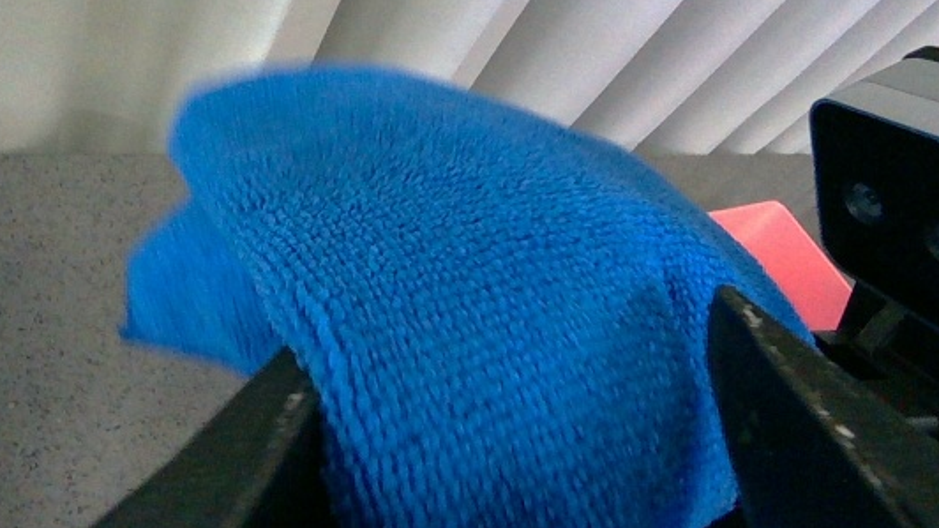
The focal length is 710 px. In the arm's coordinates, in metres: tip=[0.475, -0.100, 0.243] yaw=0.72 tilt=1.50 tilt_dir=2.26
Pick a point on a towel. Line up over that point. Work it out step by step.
Towel: pixel (484, 276)
Where the gripper would land: (528, 313)
Offset right in the picture ≈ -0.010 m
Offset up in the picture ≈ -0.004 m
Picture right, in the arm's axes = (cos(yaw), sin(yaw)) = (cos(0.72), sin(0.72)) = (0.752, 0.659)
Picture up, in the arm's axes = (-sin(yaw), cos(yaw)) = (-0.659, 0.752)
Move = offset right × picture right + offset up × picture up = -0.010 × (0.752, 0.659) + (-0.004) × (-0.659, 0.752) = (-0.005, -0.010) m
Goal = tip + move = (0.475, -0.100) + (-0.005, -0.010) = (0.470, -0.110) m
Length of the move = √((-0.005)² + (-0.010)²) = 0.011 m
Lined up to begin with (within 0.02 m)? 0.011 < 0.02, so yes
